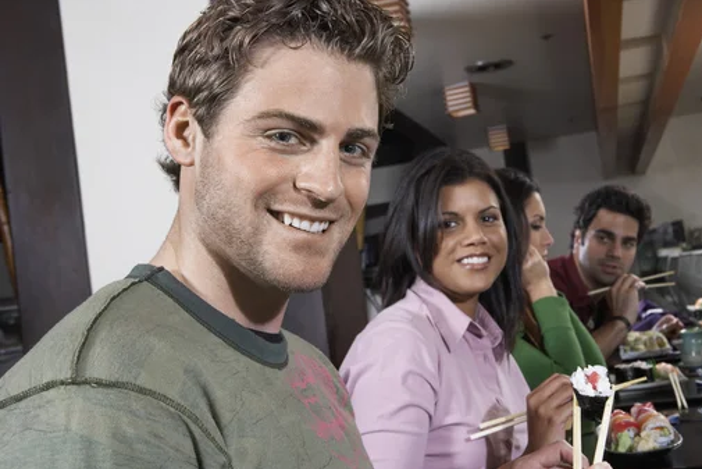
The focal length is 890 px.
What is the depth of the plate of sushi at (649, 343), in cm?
432.2
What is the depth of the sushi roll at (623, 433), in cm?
216.0
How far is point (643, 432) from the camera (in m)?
2.113
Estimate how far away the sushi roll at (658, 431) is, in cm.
210.4
